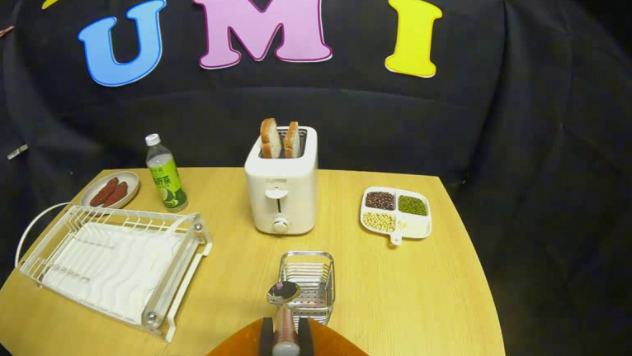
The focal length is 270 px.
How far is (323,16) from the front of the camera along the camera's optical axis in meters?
0.557

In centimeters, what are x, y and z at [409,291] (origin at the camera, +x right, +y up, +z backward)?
(15.7, -20.1, -38.2)

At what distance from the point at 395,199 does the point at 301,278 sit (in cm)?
29.9

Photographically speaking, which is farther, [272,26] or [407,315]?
[272,26]

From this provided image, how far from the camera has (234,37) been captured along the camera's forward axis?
1.871 feet

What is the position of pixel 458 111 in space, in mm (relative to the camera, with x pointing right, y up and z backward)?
(436, 246, -729)

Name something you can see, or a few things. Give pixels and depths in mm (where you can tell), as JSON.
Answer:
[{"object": "spoon", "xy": [285, 321]}, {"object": "empty rack", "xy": [118, 263], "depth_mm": 393}, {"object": "worktop", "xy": [415, 296], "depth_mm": 371}, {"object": "basket", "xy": [308, 285], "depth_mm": 377}]

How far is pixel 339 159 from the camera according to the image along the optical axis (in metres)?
0.801

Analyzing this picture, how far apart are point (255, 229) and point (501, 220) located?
0.773m

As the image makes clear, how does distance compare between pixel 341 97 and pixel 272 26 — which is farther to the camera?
pixel 341 97

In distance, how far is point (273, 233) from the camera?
48.7 cm

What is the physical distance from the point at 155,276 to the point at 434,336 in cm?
47.1

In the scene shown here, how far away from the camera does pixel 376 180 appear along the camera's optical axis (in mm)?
666

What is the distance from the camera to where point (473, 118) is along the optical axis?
743 millimetres

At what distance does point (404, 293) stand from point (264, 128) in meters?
0.398

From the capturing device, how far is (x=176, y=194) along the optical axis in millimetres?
528

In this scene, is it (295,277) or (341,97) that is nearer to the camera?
(295,277)

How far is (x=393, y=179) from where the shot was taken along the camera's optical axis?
673 mm
